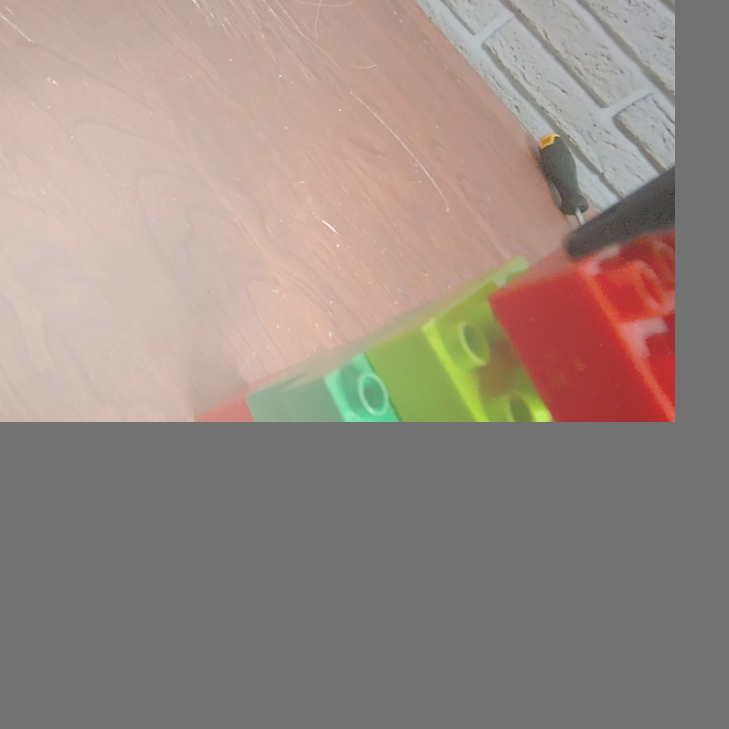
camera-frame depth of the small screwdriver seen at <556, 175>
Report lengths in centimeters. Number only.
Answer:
54.8
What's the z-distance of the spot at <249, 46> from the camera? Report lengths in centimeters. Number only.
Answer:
32.4
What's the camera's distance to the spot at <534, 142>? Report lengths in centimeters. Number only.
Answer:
58.4
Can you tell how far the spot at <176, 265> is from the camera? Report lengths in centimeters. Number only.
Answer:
20.6
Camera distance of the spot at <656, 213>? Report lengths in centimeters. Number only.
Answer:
12.8
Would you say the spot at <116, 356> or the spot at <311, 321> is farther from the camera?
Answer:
spot at <311, 321>
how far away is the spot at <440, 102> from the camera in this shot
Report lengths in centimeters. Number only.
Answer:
48.0
